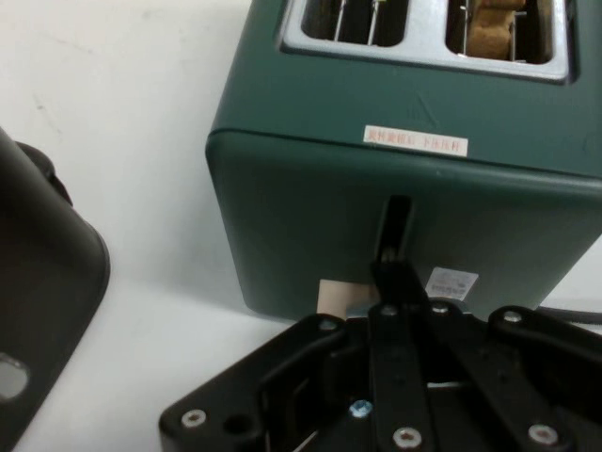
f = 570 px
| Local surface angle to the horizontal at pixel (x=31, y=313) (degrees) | 86 |
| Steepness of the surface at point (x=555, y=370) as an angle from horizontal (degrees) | 70 |
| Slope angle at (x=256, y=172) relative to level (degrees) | 86 |
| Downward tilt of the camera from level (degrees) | 61 |
